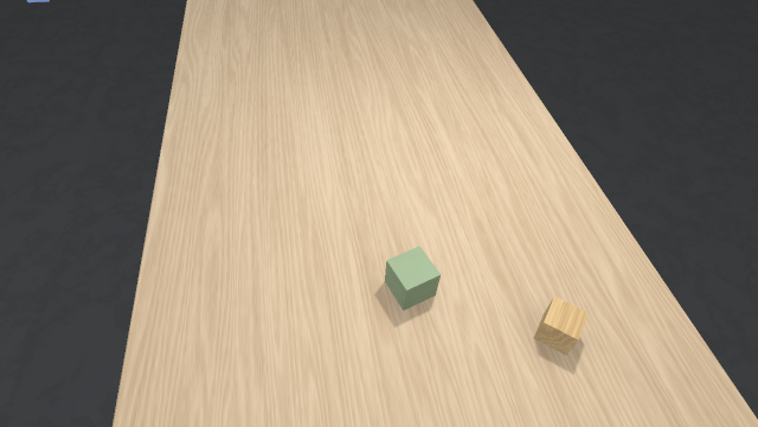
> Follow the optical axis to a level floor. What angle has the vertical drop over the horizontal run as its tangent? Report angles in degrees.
49
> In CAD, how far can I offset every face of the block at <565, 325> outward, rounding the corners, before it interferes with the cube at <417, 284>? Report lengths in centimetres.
12
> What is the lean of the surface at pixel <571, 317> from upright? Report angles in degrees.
90
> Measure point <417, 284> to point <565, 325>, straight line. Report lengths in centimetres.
16
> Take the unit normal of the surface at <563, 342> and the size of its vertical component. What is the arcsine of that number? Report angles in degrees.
0
